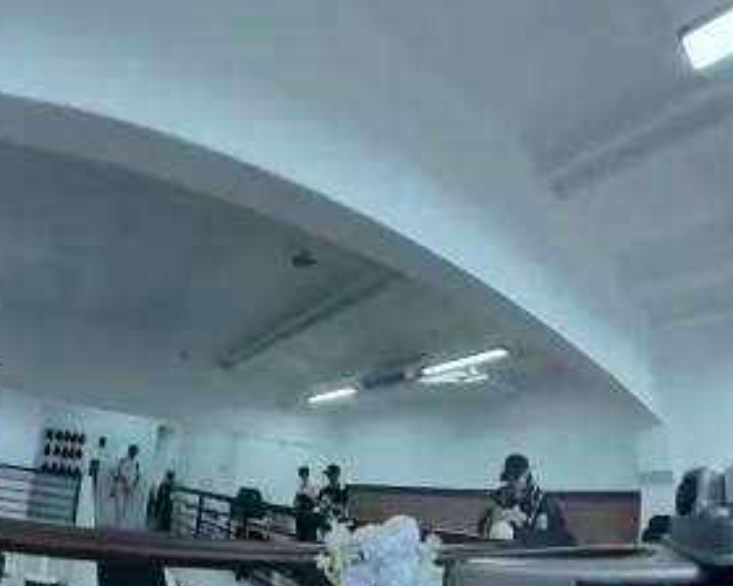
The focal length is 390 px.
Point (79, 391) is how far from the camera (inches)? 193.6 inches.
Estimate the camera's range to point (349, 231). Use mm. 1638 millimetres.
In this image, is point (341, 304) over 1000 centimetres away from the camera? No.
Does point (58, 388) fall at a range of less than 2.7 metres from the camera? No.
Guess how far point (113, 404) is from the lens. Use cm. 518.0 centimetres.
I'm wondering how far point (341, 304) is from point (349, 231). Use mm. 3248 millimetres.
